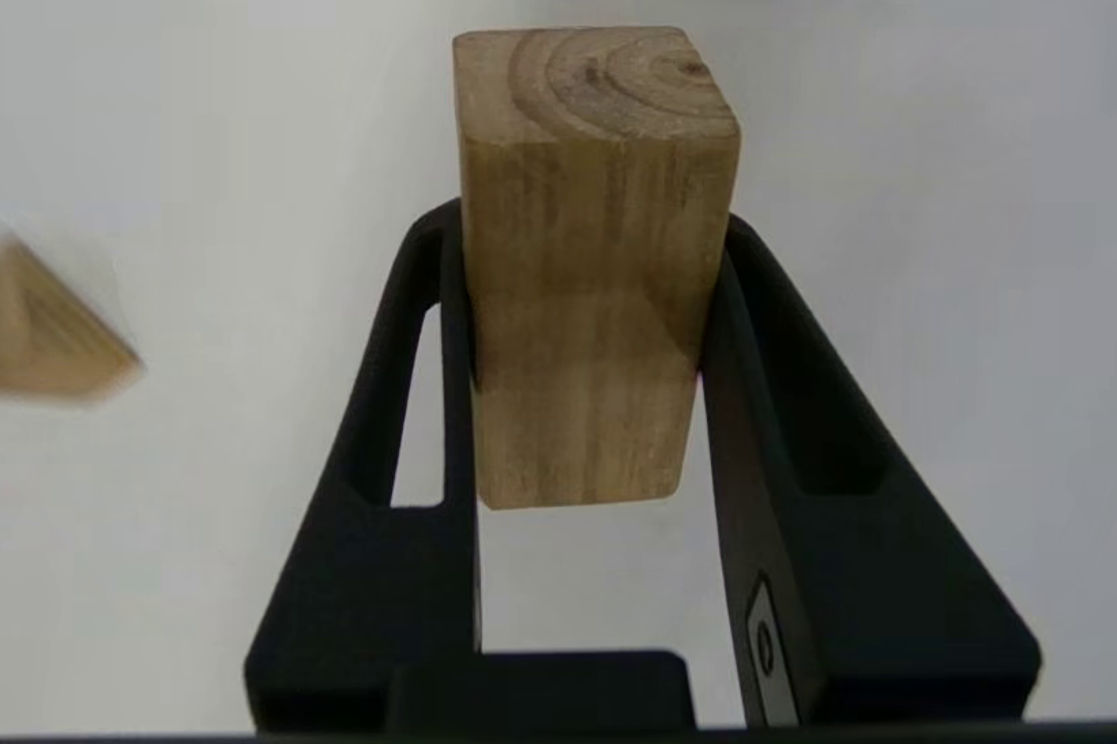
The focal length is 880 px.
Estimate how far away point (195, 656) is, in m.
0.30
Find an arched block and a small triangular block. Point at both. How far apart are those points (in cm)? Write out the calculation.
Arched block: pixel (590, 271), depth ≈ 9.8 cm
Small triangular block: pixel (41, 339), depth ≈ 22.9 cm
Difference across the image ≈ 13.5 cm
Depth difference = 22.9 - 9.8 = 13.1 cm
Straight-line distance = sqrt(difference across the image^2 + depth difference^2) = sqrt(13.5^2 + 13.1^2) = 18.8 cm
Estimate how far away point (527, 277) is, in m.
0.10
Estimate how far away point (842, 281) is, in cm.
21.7
